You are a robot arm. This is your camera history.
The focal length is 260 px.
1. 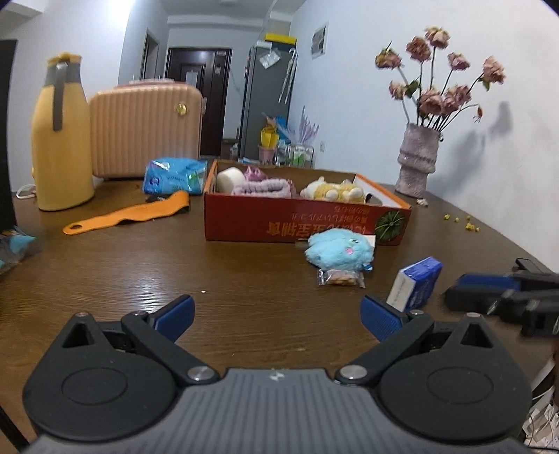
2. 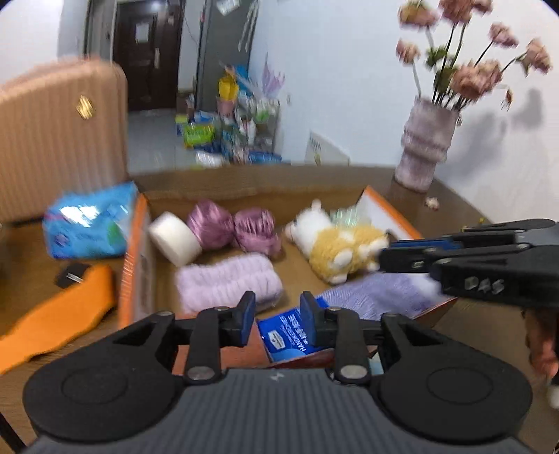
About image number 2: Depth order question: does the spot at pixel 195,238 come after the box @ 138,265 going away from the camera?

yes

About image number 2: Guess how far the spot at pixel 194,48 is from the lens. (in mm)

I'd say 3334 mm.

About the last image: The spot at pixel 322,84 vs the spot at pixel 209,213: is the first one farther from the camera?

yes

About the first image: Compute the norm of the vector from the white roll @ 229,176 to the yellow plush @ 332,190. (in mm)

About 193 mm.

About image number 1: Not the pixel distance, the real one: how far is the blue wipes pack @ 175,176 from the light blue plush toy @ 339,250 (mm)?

The distance is about 366 mm.

